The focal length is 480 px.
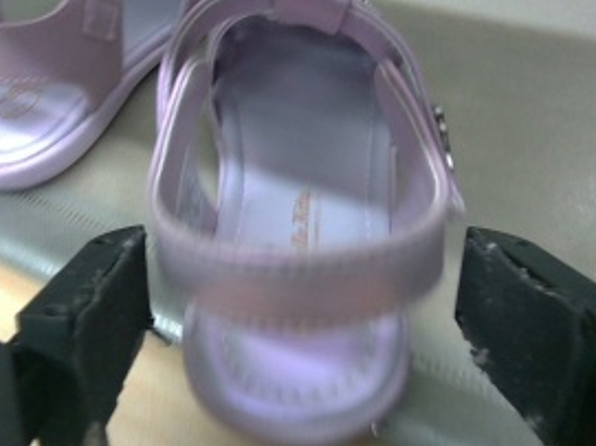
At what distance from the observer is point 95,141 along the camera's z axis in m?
0.174

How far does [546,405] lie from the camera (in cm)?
7.5

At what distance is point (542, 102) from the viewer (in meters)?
0.188

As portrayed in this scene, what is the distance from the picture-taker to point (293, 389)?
12.0 centimetres

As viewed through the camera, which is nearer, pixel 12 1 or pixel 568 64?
pixel 568 64

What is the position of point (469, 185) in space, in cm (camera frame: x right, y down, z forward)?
(5.7, -1.3, 16.5)

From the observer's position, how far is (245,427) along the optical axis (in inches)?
4.64

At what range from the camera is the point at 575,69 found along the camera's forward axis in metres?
0.198

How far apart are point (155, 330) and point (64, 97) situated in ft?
0.299

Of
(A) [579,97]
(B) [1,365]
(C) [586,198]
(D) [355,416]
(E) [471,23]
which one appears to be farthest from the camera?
(E) [471,23]

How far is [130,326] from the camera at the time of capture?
8.4 cm

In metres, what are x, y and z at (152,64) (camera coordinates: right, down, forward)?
(-0.059, -0.064, 0.189)

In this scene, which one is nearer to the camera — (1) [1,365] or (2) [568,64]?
(1) [1,365]

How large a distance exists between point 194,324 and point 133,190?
6.2 cm

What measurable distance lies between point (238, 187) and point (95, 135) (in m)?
0.060

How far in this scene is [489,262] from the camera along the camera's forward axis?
0.087 meters

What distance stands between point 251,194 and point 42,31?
0.249 feet

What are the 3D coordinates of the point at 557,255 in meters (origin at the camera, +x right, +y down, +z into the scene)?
(0.078, 0.010, 0.151)

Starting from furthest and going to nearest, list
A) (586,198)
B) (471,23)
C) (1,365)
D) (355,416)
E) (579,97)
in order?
(471,23) > (579,97) > (586,198) > (355,416) > (1,365)

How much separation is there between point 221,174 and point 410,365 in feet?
0.269

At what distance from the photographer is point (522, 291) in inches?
3.12

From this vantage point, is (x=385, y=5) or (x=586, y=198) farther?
(x=385, y=5)

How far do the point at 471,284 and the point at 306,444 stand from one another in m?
0.059
